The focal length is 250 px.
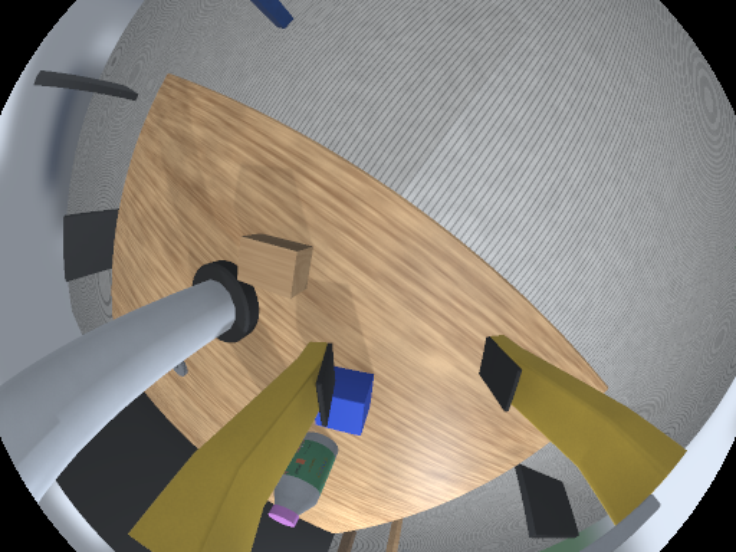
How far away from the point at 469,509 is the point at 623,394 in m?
1.366

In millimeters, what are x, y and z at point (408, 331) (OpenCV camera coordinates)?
(35, 48, 211)

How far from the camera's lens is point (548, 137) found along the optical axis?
660mm

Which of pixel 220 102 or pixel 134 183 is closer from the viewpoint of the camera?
pixel 220 102

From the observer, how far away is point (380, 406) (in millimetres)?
237

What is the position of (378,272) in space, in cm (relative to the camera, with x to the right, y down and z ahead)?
(0.9, -0.3, 20.4)

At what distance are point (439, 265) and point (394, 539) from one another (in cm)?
152.2

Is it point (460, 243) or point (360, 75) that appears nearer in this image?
point (460, 243)

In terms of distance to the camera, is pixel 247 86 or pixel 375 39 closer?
pixel 375 39

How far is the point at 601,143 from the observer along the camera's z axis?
0.593m

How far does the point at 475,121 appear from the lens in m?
0.715

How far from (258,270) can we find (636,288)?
4.664 feet

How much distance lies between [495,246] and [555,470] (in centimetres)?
165.3

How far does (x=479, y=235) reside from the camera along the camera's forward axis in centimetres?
81.1

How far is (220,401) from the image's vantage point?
0.990ft

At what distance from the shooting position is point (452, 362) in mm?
209

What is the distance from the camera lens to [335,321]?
0.223 meters

